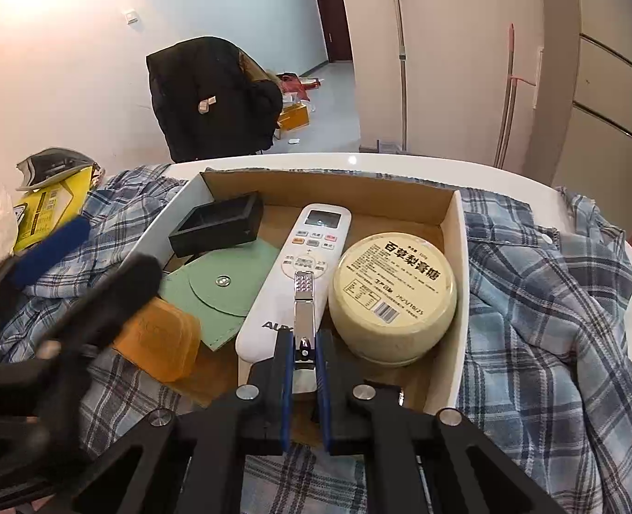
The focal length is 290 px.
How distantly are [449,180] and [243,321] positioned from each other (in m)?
0.246

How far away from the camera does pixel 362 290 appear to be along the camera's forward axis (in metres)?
0.143

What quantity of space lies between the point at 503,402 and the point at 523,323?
0.059 metres

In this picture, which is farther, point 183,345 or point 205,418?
point 183,345

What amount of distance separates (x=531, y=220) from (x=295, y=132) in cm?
207.2

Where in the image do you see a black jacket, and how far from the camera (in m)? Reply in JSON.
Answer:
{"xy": [213, 94], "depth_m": 1.097}

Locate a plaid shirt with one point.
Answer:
(545,325)

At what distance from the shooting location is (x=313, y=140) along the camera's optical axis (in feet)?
6.238

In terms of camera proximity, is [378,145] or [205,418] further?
[378,145]

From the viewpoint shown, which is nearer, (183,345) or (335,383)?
(335,383)

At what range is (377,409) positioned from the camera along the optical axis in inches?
2.85

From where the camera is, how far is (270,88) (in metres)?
1.135

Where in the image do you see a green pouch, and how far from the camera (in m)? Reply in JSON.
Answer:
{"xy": [217, 288], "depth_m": 0.176}

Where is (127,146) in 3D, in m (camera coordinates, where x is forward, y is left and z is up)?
(1.413, 1.182, 0.713)

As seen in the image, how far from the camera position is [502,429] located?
0.118 m

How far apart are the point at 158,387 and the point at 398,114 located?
4.972ft

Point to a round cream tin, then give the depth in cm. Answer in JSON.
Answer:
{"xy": [392, 298], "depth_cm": 13.7}

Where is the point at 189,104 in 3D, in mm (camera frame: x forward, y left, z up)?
(1128, 597, 739)

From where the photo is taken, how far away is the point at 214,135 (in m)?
1.221

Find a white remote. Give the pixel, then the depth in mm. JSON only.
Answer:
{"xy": [274, 304], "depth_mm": 160}

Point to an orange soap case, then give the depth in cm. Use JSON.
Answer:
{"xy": [160, 346], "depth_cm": 13.7}

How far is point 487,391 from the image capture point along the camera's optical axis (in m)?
0.136

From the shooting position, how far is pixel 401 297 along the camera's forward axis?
0.136m
